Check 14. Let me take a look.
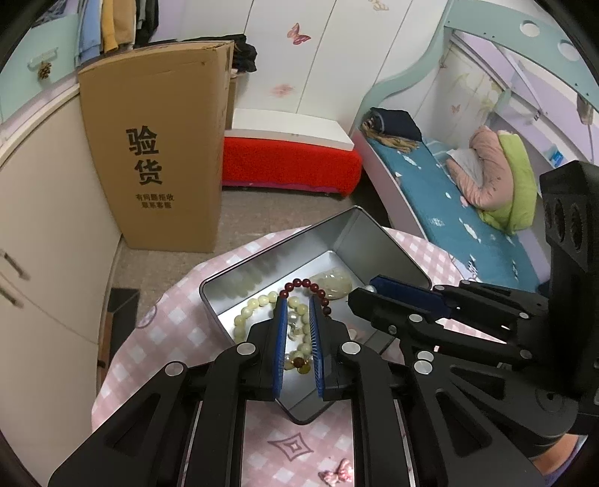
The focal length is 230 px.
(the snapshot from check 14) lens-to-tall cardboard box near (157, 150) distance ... 56 cm
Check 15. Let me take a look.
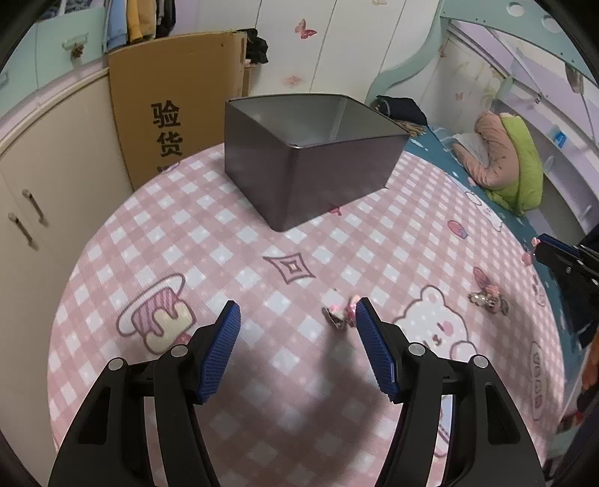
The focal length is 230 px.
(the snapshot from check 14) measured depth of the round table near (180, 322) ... 16 cm
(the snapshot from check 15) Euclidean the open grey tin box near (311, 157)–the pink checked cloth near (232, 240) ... 8 cm
